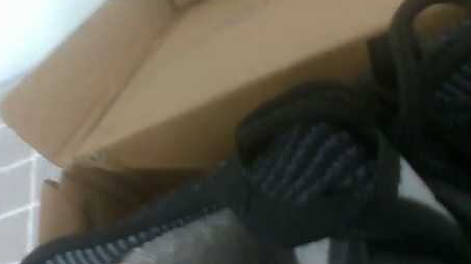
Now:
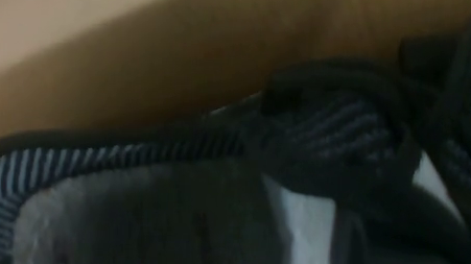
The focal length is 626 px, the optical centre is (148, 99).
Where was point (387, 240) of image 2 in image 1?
on the gripper
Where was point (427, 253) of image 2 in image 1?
on the gripper
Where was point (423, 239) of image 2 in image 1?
on the gripper
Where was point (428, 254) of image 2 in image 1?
on the gripper
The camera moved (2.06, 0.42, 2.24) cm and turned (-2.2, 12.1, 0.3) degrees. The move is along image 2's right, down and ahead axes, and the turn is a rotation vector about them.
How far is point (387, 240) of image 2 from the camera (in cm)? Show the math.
In image 1: it moves with the camera, so can't triangulate
Depth by eye ≈ 9.1 cm
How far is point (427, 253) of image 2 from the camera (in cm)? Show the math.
In image 1: it moves with the camera, so can't triangulate
Depth by eye ≈ 8.6 cm
